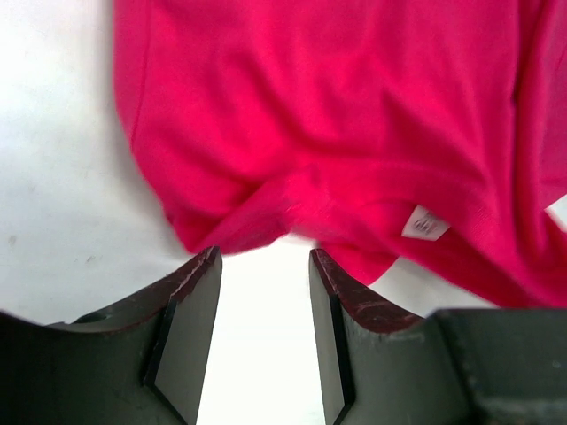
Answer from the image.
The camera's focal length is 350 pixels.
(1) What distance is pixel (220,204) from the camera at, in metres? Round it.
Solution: Maybe 0.17 metres.
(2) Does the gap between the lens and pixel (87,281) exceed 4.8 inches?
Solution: Yes.
